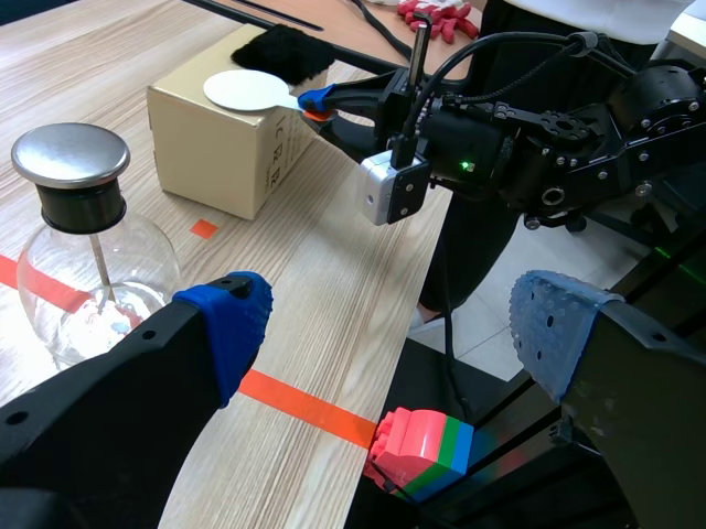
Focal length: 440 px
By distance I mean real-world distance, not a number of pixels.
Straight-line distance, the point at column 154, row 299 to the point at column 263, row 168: 0.164 meters.
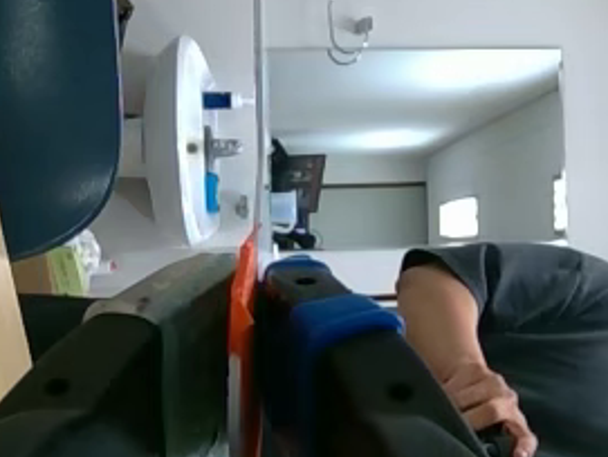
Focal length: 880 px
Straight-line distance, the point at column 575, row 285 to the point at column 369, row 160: 2.332 meters.
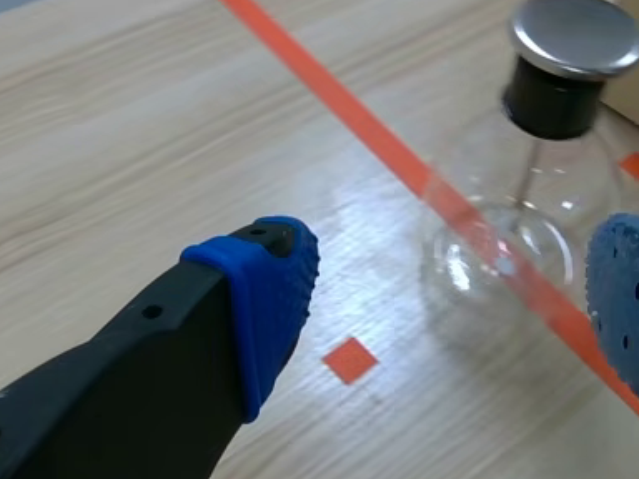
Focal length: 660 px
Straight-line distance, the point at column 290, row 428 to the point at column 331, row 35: 0.287 meters.
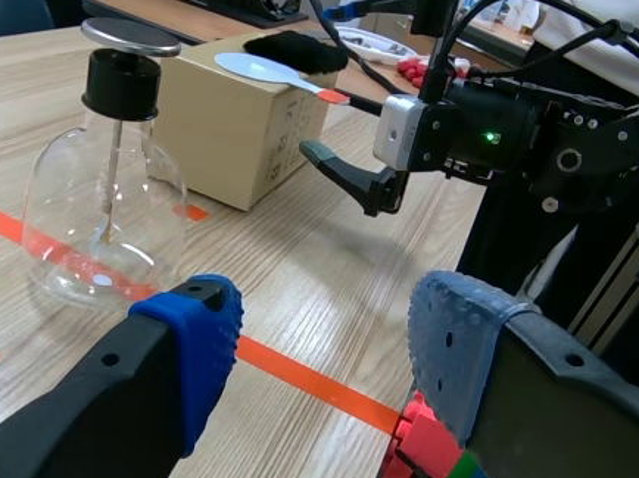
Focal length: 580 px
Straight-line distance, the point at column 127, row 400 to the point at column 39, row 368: 0.228 meters.
